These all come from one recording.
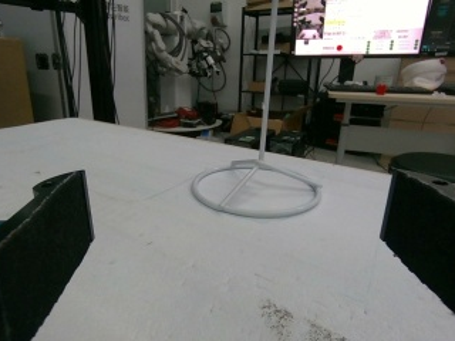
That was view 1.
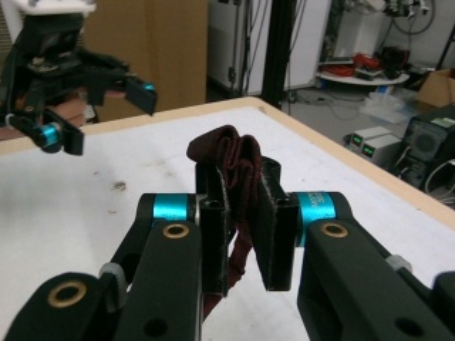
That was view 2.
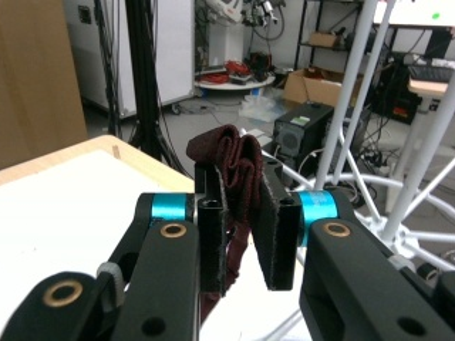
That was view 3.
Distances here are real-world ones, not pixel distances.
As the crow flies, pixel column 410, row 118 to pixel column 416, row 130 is 1.17 m.
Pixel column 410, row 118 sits 2.58 m from the camera.
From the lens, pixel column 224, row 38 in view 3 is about 2.94 m away.
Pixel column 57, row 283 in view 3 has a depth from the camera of 0.05 m.
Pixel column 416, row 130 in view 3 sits 1.57 m from the camera.
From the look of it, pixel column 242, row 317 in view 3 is 0.33 m from the camera.
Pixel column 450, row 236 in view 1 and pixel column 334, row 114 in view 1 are 3.00 m apart.
